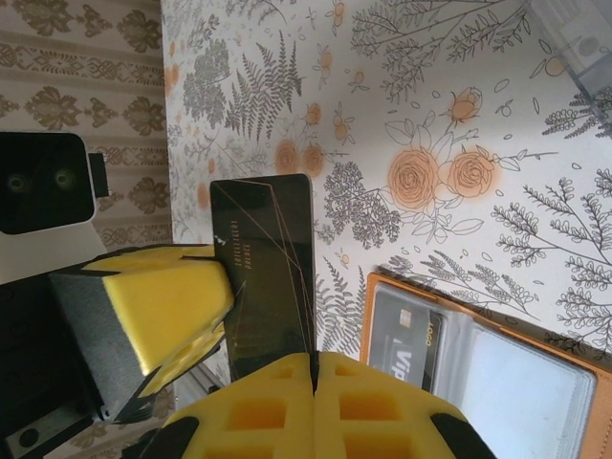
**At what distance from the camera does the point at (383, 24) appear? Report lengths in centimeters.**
25.3 centimeters

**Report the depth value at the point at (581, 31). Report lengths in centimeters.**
16.7 centimeters

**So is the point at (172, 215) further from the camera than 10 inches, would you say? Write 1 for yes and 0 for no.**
1

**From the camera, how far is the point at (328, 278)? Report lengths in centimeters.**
32.8 centimeters

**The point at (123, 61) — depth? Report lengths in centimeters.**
62.9 centimeters

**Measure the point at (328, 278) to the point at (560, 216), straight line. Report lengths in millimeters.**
188 millimeters

